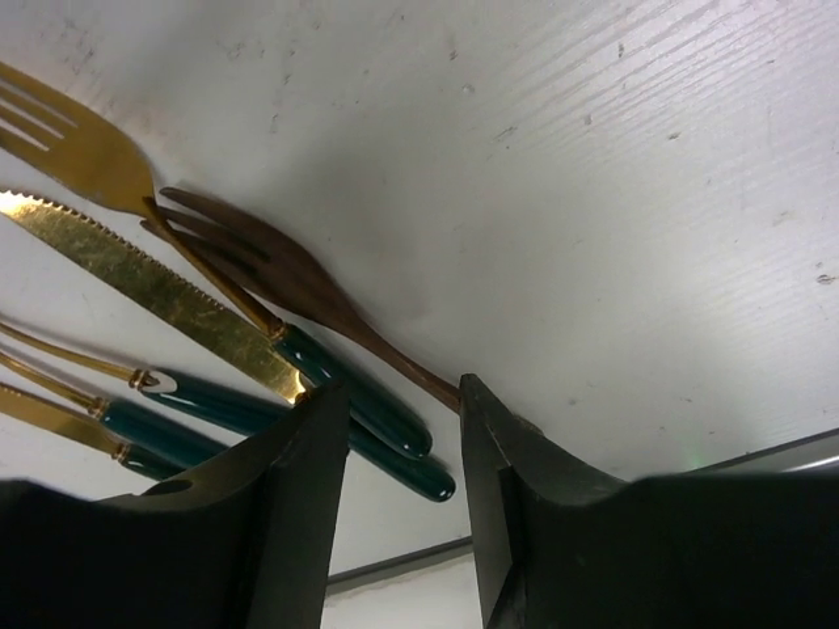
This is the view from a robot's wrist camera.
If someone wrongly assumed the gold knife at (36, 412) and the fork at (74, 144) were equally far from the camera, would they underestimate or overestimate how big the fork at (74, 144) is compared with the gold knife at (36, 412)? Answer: overestimate
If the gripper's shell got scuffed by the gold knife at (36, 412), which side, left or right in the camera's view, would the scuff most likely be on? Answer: left
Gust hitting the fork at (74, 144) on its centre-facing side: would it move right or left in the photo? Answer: left
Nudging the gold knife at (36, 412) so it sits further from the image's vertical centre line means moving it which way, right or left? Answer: left
